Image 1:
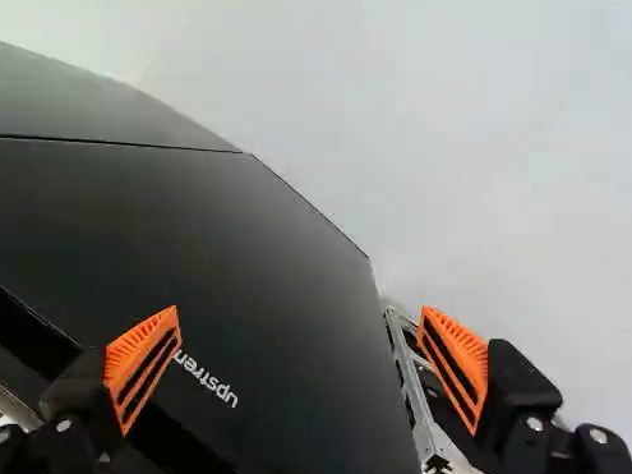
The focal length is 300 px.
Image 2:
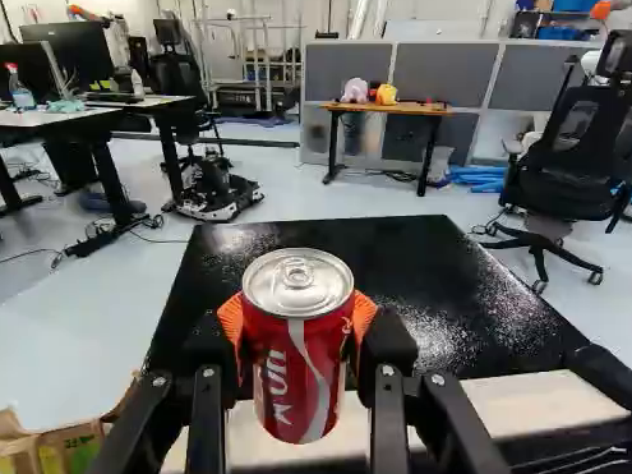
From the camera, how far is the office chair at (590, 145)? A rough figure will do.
1469 millimetres.
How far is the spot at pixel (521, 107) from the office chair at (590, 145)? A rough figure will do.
1694 millimetres.
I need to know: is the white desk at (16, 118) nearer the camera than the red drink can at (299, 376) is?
No.
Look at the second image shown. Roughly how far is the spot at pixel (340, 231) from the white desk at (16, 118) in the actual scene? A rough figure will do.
1887 millimetres.
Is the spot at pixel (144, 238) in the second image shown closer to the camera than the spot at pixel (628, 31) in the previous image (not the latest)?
No.
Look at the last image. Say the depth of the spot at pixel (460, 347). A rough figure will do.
325 millimetres.
